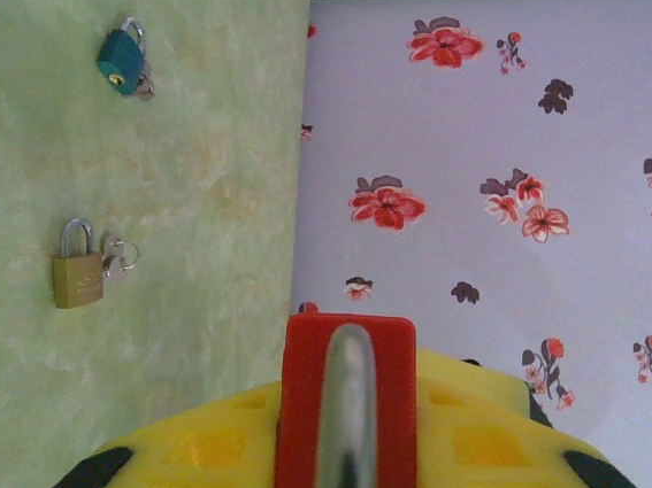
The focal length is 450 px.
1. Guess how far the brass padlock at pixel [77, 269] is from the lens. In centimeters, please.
Approximately 21.8 cm.
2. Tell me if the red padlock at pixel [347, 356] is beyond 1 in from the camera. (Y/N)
Y
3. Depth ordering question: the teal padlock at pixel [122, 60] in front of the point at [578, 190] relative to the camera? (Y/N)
Y
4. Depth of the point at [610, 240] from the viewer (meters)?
Roughly 0.662 m.
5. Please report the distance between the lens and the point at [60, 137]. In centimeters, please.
It's about 21.5 cm away.
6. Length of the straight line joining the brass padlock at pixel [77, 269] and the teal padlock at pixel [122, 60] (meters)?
Somewhere around 0.114 m.
